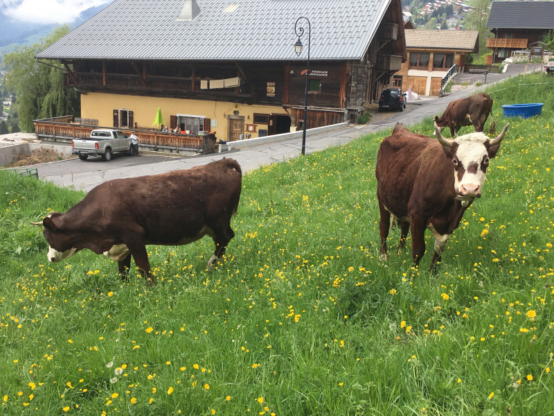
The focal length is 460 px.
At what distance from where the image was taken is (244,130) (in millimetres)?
35938

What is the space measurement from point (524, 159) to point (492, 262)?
651cm

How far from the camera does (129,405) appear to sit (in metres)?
3.58

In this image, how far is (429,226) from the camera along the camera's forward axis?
598 centimetres

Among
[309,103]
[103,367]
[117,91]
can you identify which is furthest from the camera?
[117,91]

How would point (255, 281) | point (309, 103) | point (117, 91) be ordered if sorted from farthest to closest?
point (117, 91) → point (309, 103) → point (255, 281)

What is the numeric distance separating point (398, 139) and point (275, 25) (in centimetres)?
3043

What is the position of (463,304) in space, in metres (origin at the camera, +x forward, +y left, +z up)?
(4.71, -1.90, -0.98)

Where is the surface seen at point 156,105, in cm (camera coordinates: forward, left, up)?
(3841, 1001, 846)

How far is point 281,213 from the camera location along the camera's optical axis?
11.1 meters

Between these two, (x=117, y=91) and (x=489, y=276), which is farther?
(x=117, y=91)

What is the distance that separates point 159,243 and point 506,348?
5.36 metres

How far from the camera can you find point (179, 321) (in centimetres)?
505

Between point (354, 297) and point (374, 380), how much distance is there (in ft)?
5.00

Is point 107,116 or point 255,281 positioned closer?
point 255,281

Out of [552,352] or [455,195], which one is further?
[455,195]

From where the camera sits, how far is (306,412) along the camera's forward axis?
11.6ft

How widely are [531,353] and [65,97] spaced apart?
4869 centimetres

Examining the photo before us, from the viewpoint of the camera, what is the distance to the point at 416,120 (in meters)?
28.5

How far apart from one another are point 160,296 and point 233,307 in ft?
3.57

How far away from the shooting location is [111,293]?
589 cm

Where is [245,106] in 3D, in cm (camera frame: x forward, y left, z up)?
(3569, 242, 781)

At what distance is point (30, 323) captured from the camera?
572cm
